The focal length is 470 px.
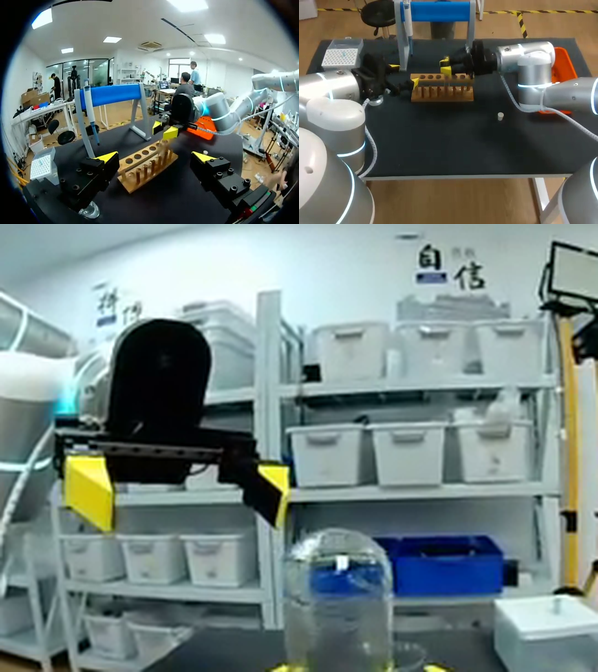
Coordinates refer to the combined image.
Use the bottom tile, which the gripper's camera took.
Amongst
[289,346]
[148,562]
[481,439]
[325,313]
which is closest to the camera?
[481,439]

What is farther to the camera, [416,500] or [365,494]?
[416,500]

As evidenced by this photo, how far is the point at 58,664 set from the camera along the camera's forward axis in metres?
2.238

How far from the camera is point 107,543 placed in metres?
2.071

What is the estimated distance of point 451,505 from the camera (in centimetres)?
219.9

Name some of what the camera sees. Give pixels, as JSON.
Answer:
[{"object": "clear test tube", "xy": [336, 620]}]

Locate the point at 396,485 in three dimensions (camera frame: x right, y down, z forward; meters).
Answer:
(0.361, 0.138, 1.708)

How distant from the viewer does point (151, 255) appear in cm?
277.0

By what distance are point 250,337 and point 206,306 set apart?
0.947ft

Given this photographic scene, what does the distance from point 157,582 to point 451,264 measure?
217.7cm

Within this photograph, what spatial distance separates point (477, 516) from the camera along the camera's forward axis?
7.081 ft

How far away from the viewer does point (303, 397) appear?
192.9 centimetres

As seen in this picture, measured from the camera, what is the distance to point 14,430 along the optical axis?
14.33 inches

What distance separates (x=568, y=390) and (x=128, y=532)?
2307 mm

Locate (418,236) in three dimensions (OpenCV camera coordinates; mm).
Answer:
(621, -1199, 2352)

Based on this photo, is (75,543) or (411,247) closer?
(75,543)

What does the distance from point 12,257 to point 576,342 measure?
3.626m

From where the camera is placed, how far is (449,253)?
2301 mm
